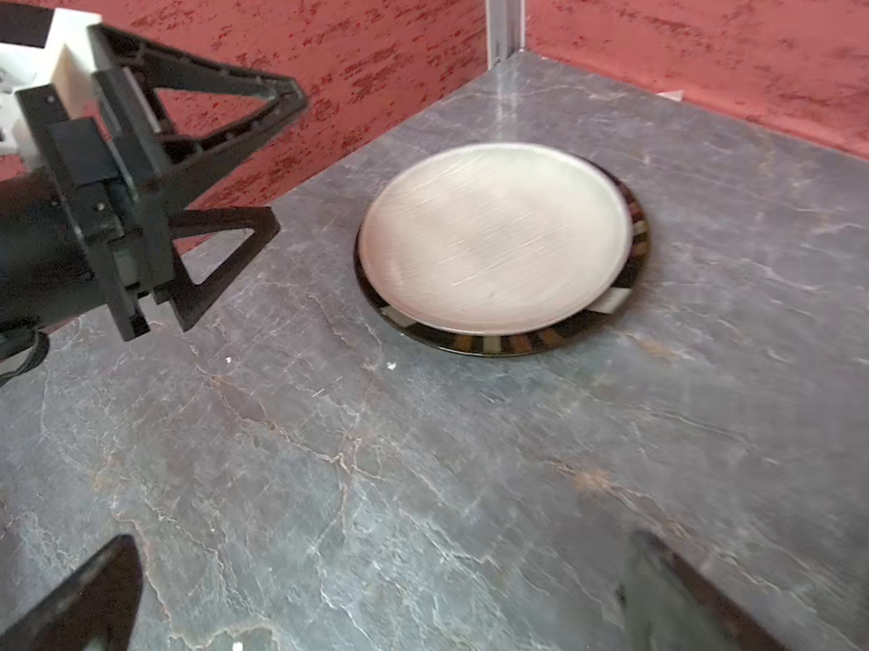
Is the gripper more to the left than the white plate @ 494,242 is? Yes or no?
Yes.
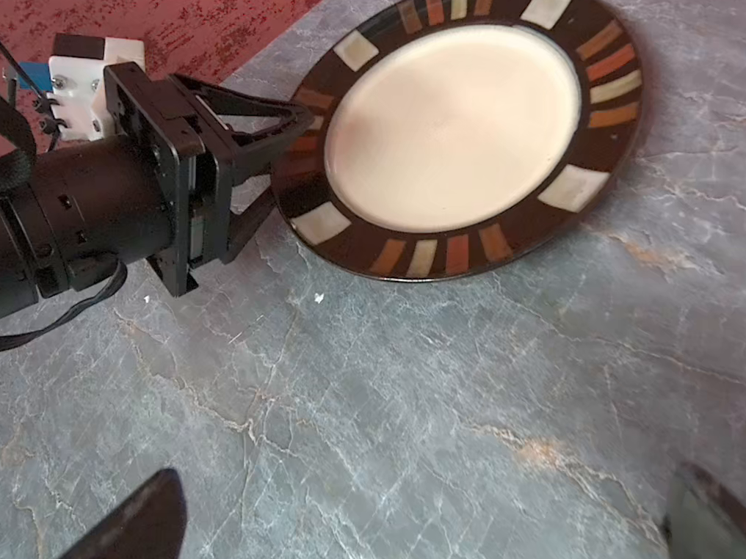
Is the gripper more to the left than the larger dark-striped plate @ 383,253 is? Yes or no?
No.
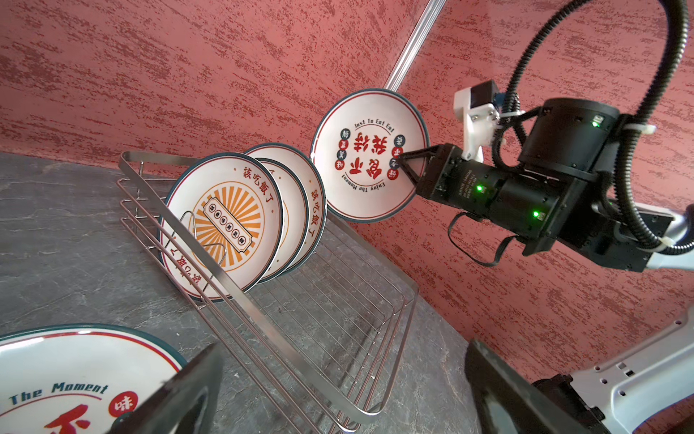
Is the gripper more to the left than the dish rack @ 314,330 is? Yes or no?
No.
